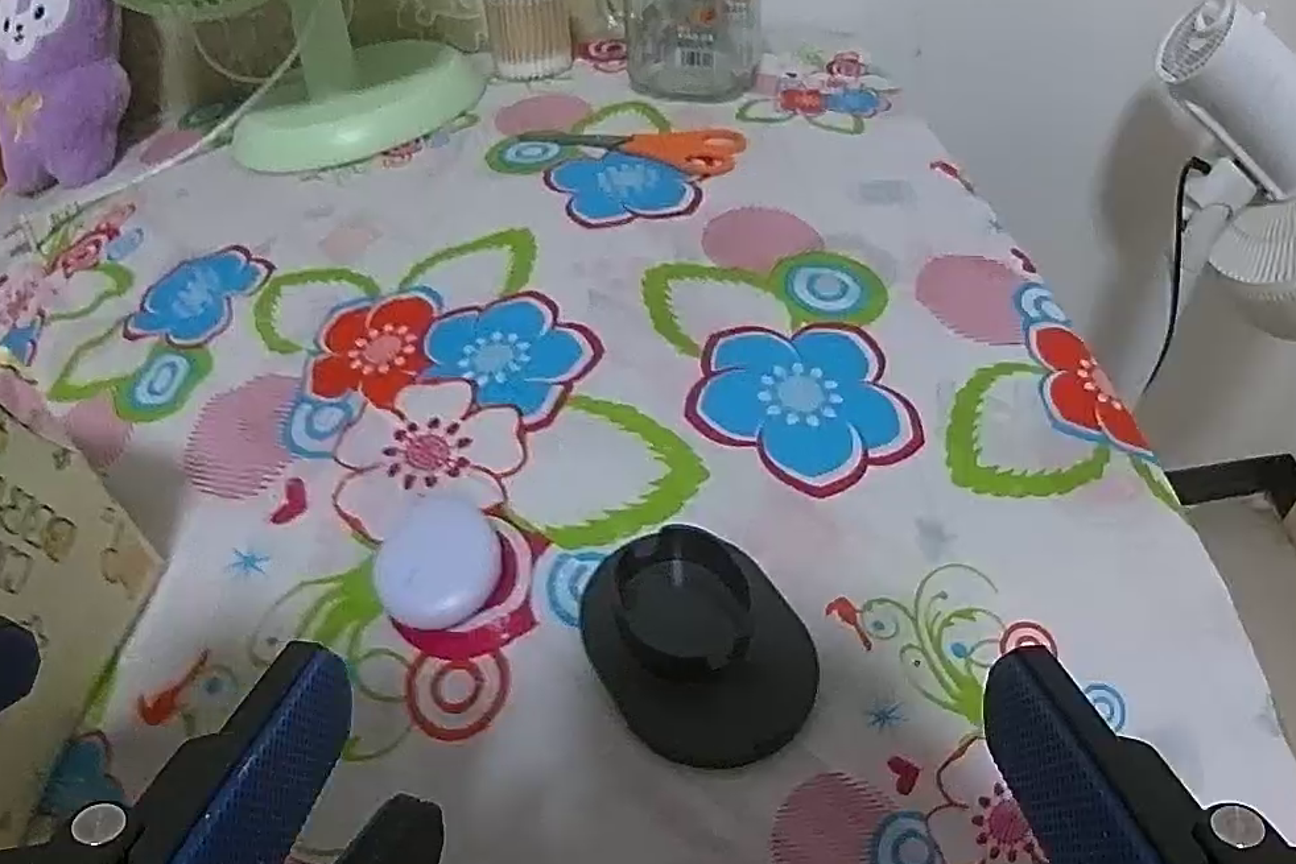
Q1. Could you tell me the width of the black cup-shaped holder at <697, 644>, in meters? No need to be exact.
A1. 0.05

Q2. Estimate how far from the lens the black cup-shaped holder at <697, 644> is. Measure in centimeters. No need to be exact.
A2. 19

